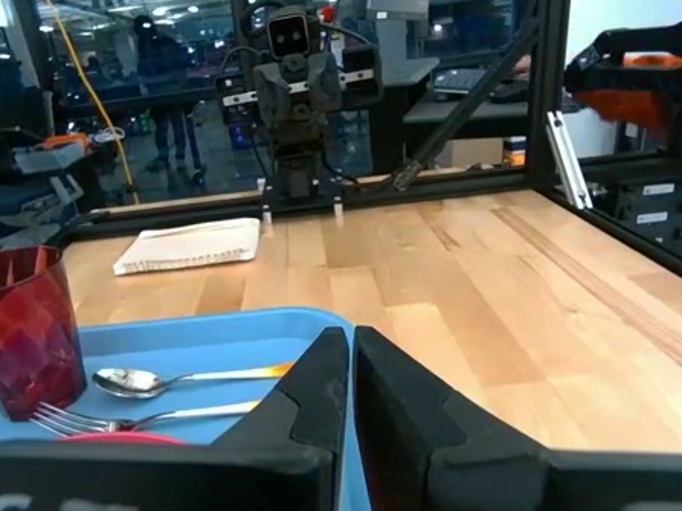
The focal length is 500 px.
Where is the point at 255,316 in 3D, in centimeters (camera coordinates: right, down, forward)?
(-7.9, 5.6, 44.9)

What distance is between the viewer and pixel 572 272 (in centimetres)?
54.6

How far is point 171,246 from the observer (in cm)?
65.7

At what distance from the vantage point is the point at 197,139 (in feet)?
11.426

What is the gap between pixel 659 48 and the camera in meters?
0.867

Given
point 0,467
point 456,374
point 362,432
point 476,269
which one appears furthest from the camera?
point 476,269

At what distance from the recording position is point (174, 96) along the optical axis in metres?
3.380

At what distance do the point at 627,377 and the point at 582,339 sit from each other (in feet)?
0.178

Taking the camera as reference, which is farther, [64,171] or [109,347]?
[64,171]

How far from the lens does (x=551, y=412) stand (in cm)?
34.8

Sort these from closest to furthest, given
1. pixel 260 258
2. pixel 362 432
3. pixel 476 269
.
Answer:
pixel 362 432, pixel 476 269, pixel 260 258

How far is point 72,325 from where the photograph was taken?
0.373 metres

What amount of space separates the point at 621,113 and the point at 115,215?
3.028ft

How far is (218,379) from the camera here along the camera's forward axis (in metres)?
0.400

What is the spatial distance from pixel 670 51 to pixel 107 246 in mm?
952

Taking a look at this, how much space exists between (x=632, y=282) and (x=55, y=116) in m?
3.234

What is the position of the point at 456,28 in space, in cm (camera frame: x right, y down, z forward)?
(83.3, -165.2, 366.6)

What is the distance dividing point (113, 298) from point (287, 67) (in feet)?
1.107

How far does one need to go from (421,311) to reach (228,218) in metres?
0.394

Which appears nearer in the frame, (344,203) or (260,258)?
(260,258)

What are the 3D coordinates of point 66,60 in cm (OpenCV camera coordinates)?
(-177.8, -126.6, 304.9)

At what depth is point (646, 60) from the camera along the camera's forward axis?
945 mm

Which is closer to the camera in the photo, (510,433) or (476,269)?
(510,433)
